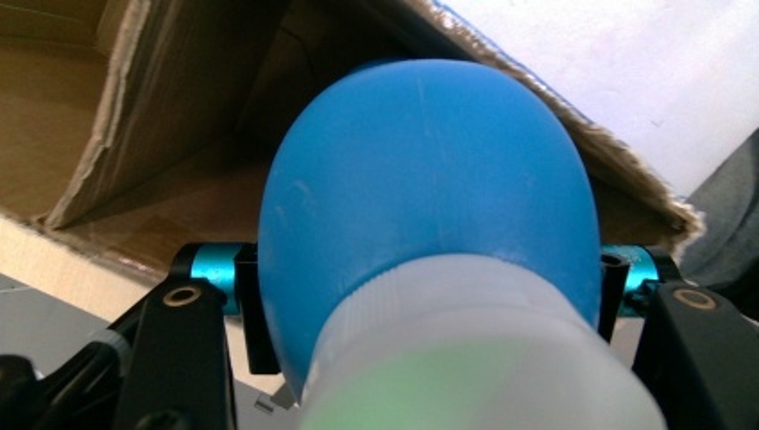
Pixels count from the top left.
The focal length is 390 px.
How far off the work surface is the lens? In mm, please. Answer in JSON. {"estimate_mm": 264}
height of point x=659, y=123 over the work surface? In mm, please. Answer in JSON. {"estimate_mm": 0}
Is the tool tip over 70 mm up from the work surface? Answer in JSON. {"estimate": true}
